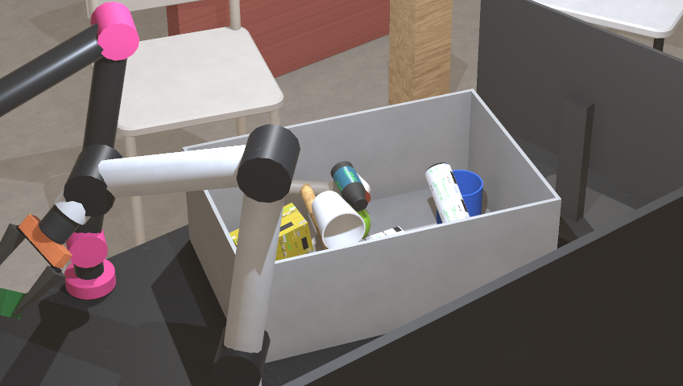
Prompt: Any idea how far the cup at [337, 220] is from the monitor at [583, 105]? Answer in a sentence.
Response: The distance from the cup at [337, 220] to the monitor at [583, 105] is 0.52 m.

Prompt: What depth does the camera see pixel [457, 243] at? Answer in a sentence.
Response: Seen from the camera, pixel [457, 243] lies at a depth of 2.88 m.

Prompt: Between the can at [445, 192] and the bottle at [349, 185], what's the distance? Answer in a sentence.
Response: A straight line from the can at [445, 192] to the bottle at [349, 185] would be 0.19 m long.

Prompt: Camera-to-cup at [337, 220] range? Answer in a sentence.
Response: Along the camera's viewing axis, the cup at [337, 220] is 3.01 m out.

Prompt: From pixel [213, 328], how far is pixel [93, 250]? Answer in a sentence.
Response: The actual distance between pixel [213, 328] and pixel [93, 250] is close to 0.27 m.

